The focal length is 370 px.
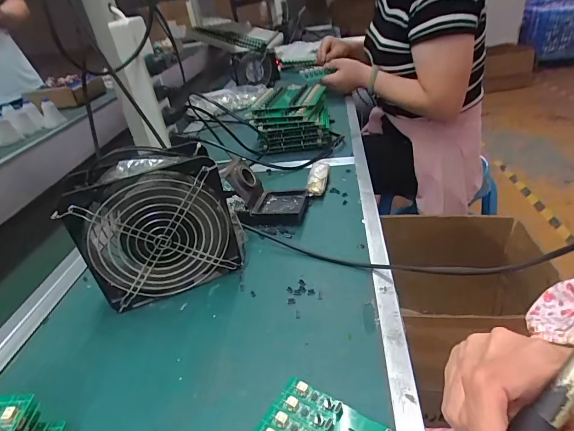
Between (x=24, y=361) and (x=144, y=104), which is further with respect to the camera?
(x=144, y=104)

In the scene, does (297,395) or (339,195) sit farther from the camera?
(339,195)

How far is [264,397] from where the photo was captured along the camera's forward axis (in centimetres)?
30.1

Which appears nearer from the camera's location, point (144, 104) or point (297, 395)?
point (297, 395)

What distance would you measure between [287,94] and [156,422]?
657mm

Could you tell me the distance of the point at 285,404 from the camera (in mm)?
289

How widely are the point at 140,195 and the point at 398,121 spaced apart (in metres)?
0.839

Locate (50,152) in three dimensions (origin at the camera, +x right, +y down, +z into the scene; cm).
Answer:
(-42.6, -11.4, 66.0)

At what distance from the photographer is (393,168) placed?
3.583ft

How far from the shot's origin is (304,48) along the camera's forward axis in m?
1.575

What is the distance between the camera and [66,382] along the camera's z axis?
354 millimetres

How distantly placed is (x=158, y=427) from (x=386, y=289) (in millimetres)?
241

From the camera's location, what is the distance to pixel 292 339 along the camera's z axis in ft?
1.134

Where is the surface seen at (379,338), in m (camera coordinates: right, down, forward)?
(0.085, 0.112, 0.334)

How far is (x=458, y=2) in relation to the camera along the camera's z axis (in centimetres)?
75.8

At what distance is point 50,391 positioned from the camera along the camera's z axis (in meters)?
0.349

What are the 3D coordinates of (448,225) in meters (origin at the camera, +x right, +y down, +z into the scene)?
(0.437, 0.027, 0.989)

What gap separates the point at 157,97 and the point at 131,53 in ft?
0.245

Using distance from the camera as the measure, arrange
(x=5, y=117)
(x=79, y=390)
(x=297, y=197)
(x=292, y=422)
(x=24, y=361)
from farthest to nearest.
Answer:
(x=5, y=117)
(x=297, y=197)
(x=24, y=361)
(x=79, y=390)
(x=292, y=422)

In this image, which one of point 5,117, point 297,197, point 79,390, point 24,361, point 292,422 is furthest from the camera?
point 5,117

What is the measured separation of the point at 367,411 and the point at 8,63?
161.3cm

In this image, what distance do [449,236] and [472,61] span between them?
1.493 ft

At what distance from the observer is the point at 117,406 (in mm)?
319
